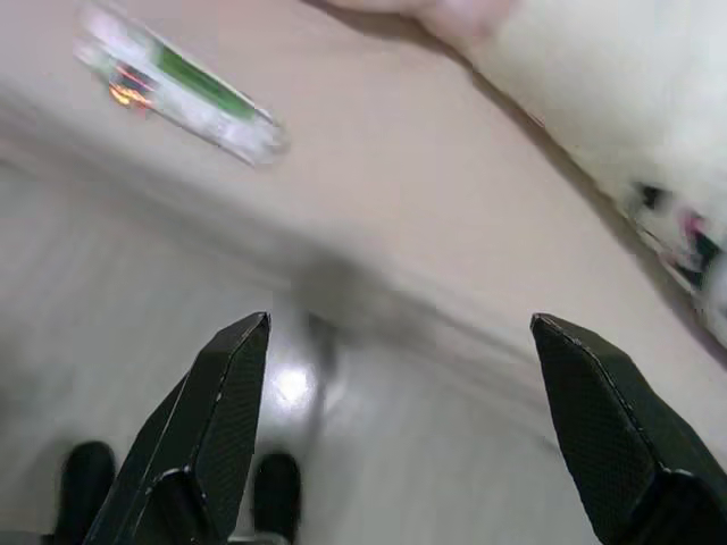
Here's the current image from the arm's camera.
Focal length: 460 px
Distance to the tube @ (x=181, y=85) exceeds distance to the point at (x=578, y=338) by how much, in millimetres? Number only.
Answer:
172
What's the 3D distance the tube @ (x=181, y=85) to the point at (x=193, y=378), in millimetres? Number only.
Answer:
235
The point at (x=140, y=101) is less than 100 millimeters from camera, true? (yes/no)
Answer:
no
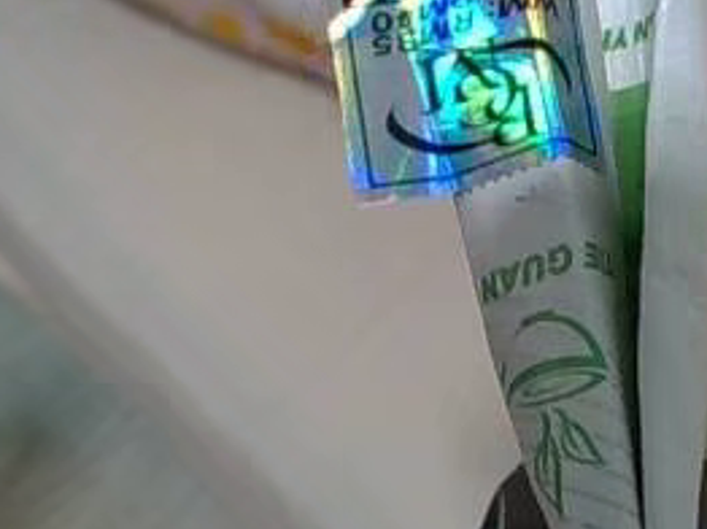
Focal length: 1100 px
Distance to the point at (x=387, y=395) exceeds distance to the point at (x=546, y=346) by how much, in millimetres? Number only.
Answer:
217
What's the 3D distance the point at (x=387, y=395) to the flattened green-printed wrapper @ (x=557, y=233), in millimetres? Number only.
Answer:
218
The flattened green-printed wrapper @ (x=557, y=233) is less than 40 millimeters from camera, true? (yes/no)
Answer:
no
